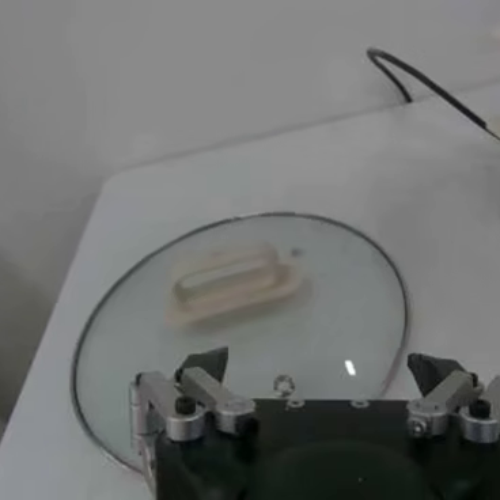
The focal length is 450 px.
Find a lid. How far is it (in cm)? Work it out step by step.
Pixel: (273, 286)
Opposite edges: (72, 377), (400, 278)
Span in the image = √((400 − 72)² + (377 − 278)²) = 343 px
Physical span ≈ 28.2 cm
Distance = focal length × physical span / span in the image = 450 × 28.2 / 343 = 37.0 cm
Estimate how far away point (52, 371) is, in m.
0.376
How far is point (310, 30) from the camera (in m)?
0.580
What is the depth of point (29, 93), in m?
0.568
